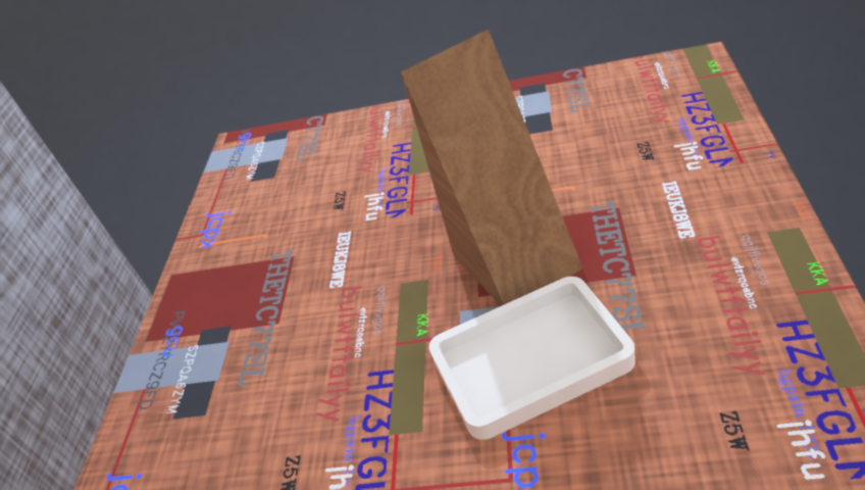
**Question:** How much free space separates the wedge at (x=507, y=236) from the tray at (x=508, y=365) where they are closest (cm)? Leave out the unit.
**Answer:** 0.5

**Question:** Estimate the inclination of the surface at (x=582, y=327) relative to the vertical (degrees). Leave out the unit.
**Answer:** 90

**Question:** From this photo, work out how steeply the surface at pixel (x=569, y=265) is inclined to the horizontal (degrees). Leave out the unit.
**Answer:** 65

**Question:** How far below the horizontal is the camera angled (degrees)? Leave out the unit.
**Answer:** 42

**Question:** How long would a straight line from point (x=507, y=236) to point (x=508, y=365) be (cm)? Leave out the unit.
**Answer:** 8.9

